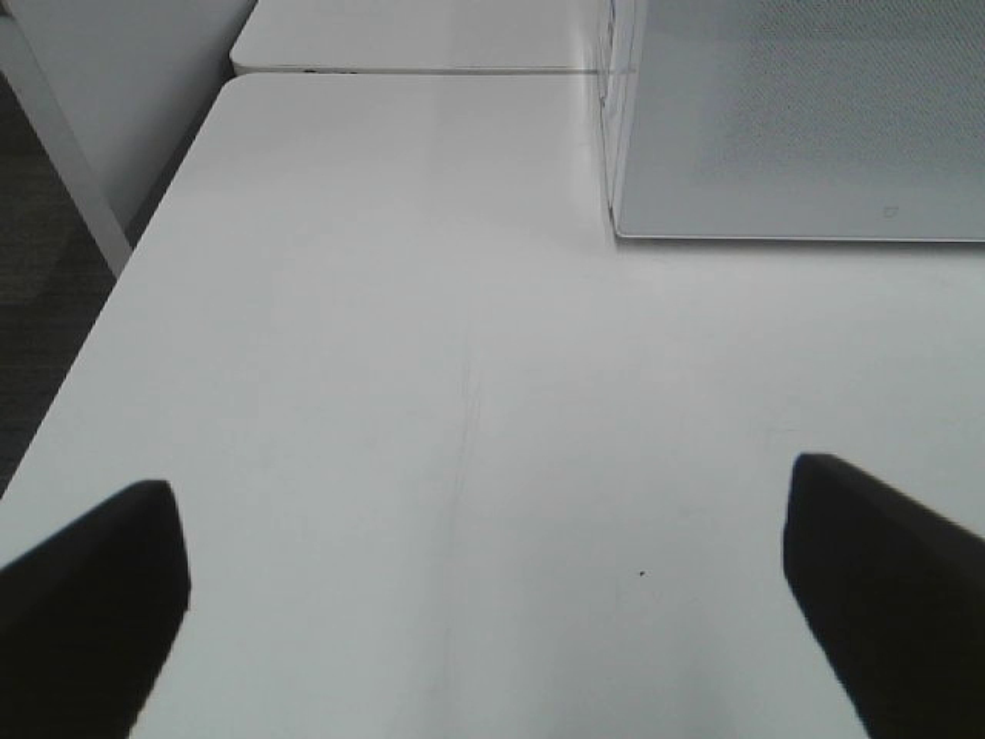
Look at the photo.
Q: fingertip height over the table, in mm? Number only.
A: 256
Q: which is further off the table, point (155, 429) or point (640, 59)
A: point (640, 59)
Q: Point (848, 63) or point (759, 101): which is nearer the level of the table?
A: point (759, 101)
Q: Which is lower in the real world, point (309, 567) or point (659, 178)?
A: point (309, 567)
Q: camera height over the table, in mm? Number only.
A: 367
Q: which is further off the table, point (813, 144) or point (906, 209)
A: point (813, 144)
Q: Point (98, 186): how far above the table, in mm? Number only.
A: 24
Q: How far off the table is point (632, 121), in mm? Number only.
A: 105
